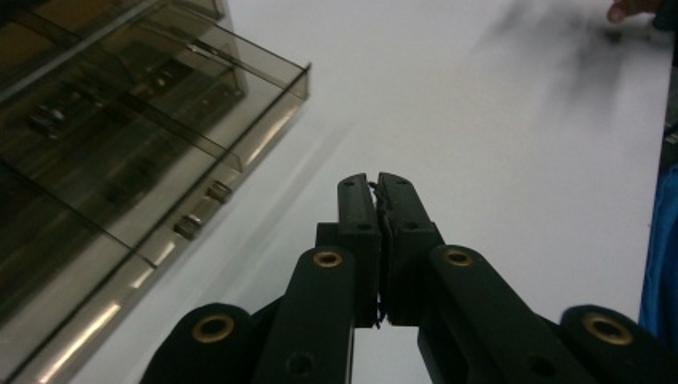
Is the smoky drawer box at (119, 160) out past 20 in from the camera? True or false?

False

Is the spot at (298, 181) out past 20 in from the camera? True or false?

False

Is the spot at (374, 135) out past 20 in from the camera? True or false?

False

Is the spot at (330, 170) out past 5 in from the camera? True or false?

True

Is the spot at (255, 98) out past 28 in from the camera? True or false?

False

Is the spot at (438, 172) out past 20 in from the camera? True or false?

False

